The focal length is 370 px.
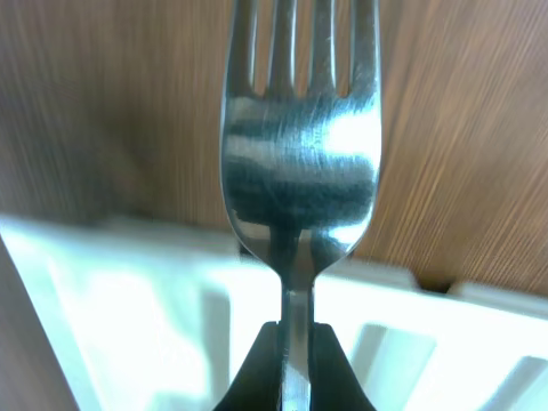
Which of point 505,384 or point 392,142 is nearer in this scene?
point 392,142

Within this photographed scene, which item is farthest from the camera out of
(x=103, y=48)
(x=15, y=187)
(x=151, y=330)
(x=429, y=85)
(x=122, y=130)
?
(x=151, y=330)

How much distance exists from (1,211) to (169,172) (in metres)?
0.132

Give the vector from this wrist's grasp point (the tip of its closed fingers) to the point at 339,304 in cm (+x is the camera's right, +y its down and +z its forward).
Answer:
(2.6, 1.3, 8.2)

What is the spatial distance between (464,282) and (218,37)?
0.187 metres

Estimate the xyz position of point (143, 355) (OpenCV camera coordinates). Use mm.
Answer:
(-107, 124, 310)

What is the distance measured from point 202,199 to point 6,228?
0.097m

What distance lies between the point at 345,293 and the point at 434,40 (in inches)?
4.58

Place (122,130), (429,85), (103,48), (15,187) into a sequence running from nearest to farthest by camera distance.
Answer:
(429,85) < (103,48) < (122,130) < (15,187)

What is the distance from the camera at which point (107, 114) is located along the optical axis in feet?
0.645

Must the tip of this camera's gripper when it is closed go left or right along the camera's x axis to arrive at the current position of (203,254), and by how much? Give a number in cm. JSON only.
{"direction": "left", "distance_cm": 3.9}

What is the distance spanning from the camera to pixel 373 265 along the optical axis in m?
0.217

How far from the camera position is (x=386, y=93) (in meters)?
0.162

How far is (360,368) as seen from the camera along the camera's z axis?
266 millimetres

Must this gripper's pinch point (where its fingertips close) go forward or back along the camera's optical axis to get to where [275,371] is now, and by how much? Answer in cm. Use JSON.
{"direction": "back", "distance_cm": 2.4}

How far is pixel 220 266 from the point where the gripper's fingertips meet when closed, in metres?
0.089

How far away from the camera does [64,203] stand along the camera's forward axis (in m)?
0.238

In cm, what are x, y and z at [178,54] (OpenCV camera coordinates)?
(-4.3, -6.9, 17.1)

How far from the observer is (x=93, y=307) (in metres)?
0.236

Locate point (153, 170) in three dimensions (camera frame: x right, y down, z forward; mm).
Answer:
(-67, -19, 210)

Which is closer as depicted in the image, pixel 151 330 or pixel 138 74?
pixel 138 74

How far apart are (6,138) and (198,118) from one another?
120mm

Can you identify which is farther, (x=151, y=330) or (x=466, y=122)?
(x=151, y=330)

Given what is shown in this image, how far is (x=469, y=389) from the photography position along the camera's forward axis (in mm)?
258

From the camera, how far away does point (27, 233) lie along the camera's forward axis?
0.622 feet

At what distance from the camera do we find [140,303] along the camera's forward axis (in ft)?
0.894

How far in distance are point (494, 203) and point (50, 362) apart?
39.3 cm
